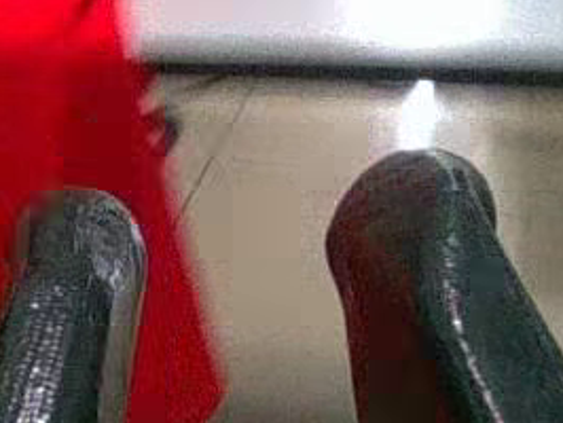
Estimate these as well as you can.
Q1. How far is the surface at (7, 388) from me, looking through this camera? No need to be exact. Answer in a sentence.
A1. The surface at (7, 388) appears at a camera distance of 6 centimeters.

Q2. At what distance from the camera does the surface at (11, 7) appear? No need to be exact. Answer in a sentence.
A2. Seen from the camera, the surface at (11, 7) lies at a depth of 33 centimeters.

Q3. What's the depth to the surface at (62, 72)? No need to be exact. Answer in a sentence.
A3. The z-distance from the camera to the surface at (62, 72) is 31 centimeters.

Q4. So how far away from us is the surface at (119, 22) in this picture? No need to be exact. Answer in a sentence.
A4. Looking through the camera, the surface at (119, 22) is about 33 centimeters away.

Q5. Please report the distance between the lens and the surface at (360, 206). No need to be exact. Answer in a sentence.
A5. The surface at (360, 206) has a depth from the camera of 10 centimeters.

Q6. Determine the distance from the surface at (39, 28) to the surface at (62, 72). No need to be exact. Answer in a sentence.
A6. The real-world distance between the surface at (39, 28) and the surface at (62, 72) is approximately 2 centimeters.

Q7. Distance of the surface at (39, 28) from the lens? No need to be exact. Answer in a sentence.
A7. Along the camera's viewing axis, the surface at (39, 28) is 32 centimeters out.

